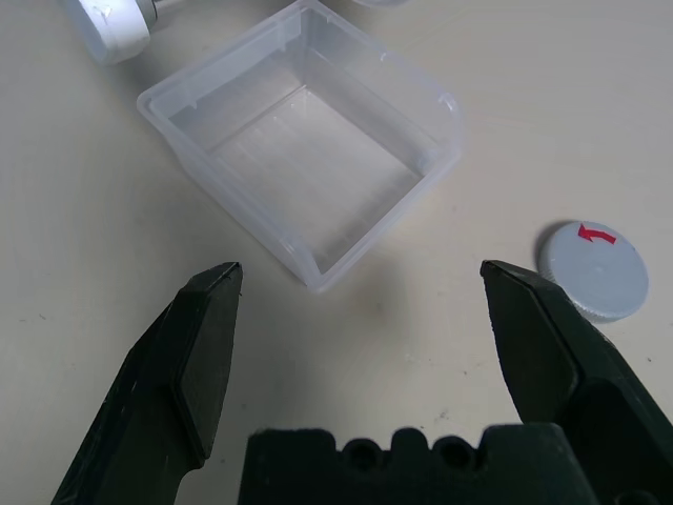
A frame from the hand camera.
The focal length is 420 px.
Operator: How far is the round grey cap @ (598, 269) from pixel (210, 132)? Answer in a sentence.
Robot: The segment joining the round grey cap @ (598, 269) and pixel (210, 132) has a length of 20.4 centimeters.
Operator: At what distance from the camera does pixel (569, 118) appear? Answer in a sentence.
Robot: Looking through the camera, pixel (569, 118) is about 24.2 centimeters away.
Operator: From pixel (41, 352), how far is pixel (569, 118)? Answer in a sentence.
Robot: The actual distance between pixel (41, 352) and pixel (569, 118) is close to 29.3 centimeters.
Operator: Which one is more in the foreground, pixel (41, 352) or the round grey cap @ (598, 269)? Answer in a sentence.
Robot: Depth-wise, of pixel (41, 352) and the round grey cap @ (598, 269), the nearer is pixel (41, 352).
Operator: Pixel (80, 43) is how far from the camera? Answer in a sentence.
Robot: Looking through the camera, pixel (80, 43) is about 24.2 centimeters away.
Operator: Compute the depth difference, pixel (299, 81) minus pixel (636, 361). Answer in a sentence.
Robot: The range offset of pixel (299, 81) beyond pixel (636, 361) is 5.5 centimeters.
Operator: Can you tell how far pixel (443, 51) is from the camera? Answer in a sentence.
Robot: In camera coordinates, pixel (443, 51) has a depth of 25.9 centimeters.
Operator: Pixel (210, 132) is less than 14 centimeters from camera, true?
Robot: No
